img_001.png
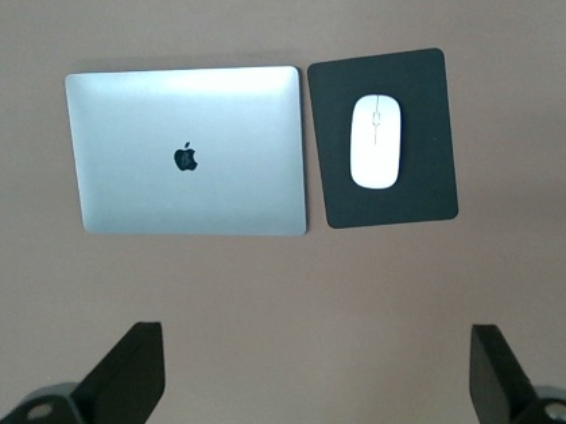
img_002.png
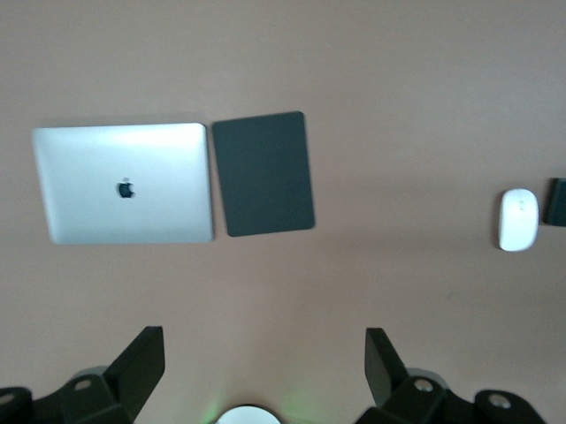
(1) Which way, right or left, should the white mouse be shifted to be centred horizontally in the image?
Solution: left
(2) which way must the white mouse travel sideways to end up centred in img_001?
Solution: left
